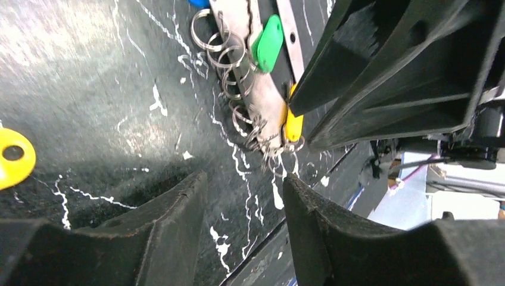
After a 6.5 cm push forward along its pointing axis, is the end effector still shy of the dangling green key located at x=265, y=49? yes
Please tell me the depth of the yellow-tagged key located at x=292, y=129 as seen from the camera. Answer in centimeters. Depth: 21.2 cm.
Guess how far the yellow key located at x=16, y=169 is from the lens. Answer in centimeters. Approximately 9.5 cm.
Compared with the jaws, is the yellow-tagged key located at x=292, y=129 on the left or the right? The answer is right.
